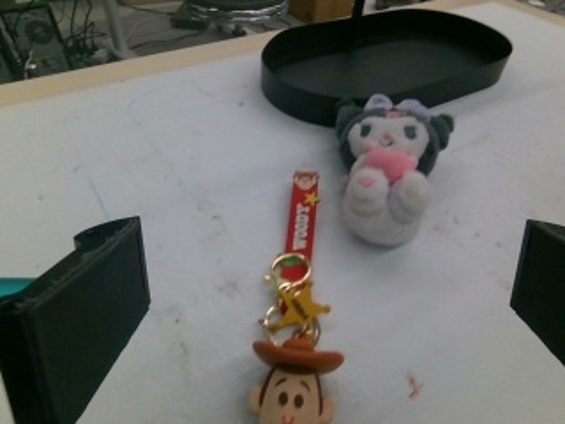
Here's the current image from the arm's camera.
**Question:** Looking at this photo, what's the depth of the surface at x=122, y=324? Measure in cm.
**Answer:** 7.8

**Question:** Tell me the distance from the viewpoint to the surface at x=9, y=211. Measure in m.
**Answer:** 0.252

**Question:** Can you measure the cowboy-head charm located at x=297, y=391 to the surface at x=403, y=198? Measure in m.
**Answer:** 0.113

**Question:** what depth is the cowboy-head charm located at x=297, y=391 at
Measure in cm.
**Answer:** 15.5

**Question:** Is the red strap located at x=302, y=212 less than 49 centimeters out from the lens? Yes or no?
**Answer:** Yes.

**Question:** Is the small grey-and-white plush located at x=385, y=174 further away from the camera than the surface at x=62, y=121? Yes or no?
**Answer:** No.

